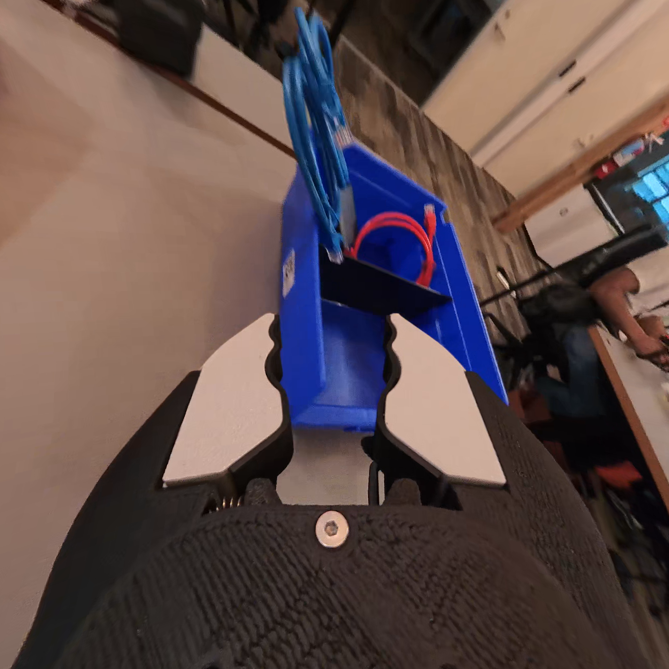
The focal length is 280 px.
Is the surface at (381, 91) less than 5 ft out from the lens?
nope

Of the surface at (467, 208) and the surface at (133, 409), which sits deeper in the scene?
the surface at (467, 208)

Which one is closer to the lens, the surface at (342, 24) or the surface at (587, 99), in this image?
the surface at (342, 24)

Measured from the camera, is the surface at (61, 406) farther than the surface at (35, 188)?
nope

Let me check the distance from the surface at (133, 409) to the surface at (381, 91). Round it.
12 ft

